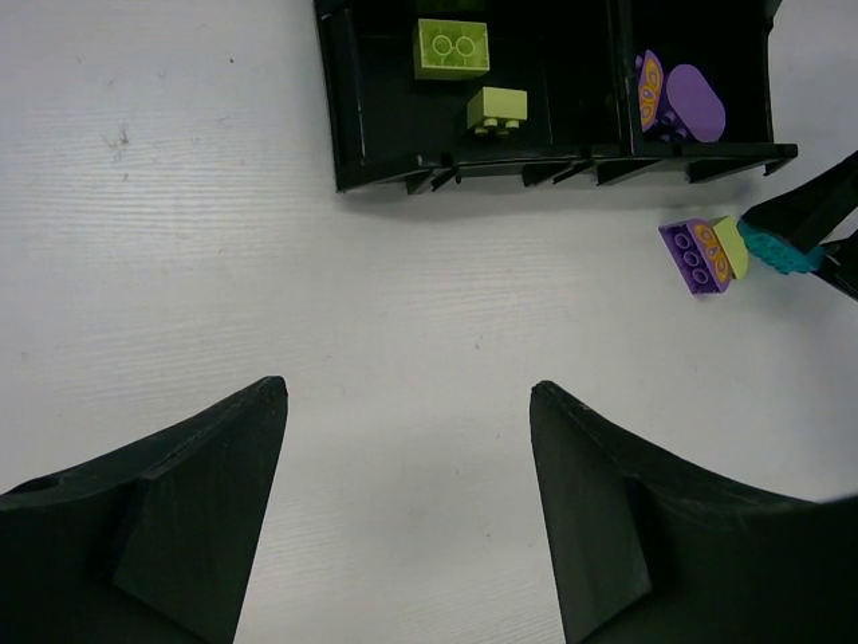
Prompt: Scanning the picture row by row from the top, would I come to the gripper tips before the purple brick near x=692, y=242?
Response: No.

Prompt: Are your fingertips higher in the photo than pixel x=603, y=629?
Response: Yes.

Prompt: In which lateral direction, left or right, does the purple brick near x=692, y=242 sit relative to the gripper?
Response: right

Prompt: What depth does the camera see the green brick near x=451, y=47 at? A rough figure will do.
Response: Somewhere near 345 mm.

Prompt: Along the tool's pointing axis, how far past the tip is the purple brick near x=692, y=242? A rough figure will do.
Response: About 228 mm along the axis.

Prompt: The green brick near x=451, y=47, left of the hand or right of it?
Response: I'd say right.

